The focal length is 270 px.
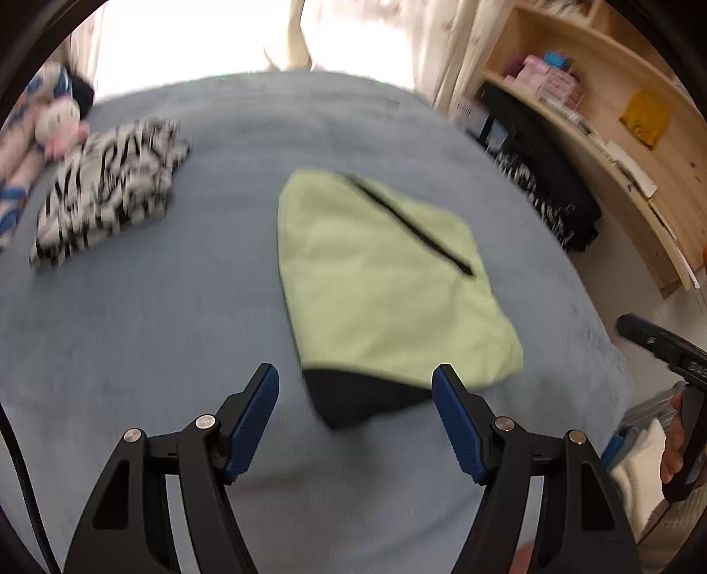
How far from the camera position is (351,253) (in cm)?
35.5

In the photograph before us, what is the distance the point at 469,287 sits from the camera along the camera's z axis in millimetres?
369

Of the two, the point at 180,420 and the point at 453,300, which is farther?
the point at 453,300

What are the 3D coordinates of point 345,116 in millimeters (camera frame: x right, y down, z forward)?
(-15, -483, 601)

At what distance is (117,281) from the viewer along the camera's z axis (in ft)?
0.902

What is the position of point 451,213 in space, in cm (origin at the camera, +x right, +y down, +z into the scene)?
(19.8, -17.0, 49.3)

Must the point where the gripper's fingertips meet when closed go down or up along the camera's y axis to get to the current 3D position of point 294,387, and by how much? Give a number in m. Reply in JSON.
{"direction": "down", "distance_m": 0.058}

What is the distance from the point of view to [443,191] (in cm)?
52.5

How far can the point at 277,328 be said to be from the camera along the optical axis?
304 millimetres

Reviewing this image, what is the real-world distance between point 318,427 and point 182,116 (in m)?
0.762

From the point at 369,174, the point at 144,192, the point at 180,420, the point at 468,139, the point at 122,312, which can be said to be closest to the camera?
the point at 180,420

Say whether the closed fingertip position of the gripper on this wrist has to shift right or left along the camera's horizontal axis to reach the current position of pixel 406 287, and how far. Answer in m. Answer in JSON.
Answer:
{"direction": "right", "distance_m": 0.072}

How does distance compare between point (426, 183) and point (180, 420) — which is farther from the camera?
point (426, 183)

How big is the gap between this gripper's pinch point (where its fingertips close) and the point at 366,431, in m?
0.173

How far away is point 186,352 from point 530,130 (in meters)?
1.232

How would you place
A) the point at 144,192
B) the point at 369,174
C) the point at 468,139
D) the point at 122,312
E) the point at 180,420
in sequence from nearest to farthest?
the point at 180,420, the point at 122,312, the point at 144,192, the point at 369,174, the point at 468,139

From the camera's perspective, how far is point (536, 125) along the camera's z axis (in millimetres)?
736

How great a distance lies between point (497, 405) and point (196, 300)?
0.405 metres

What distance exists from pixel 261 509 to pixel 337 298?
25.2cm

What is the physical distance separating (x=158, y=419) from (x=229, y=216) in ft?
0.974

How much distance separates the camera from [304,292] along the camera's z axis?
1.042 feet

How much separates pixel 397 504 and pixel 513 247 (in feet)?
1.668

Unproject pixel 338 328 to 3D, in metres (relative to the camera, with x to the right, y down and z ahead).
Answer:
(-0.014, 0.032, 0.298)

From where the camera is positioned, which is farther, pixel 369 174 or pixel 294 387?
pixel 369 174

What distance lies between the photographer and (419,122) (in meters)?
0.689

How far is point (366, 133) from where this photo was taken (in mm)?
579

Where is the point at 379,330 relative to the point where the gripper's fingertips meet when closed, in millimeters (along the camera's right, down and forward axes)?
(33, 0, 177)
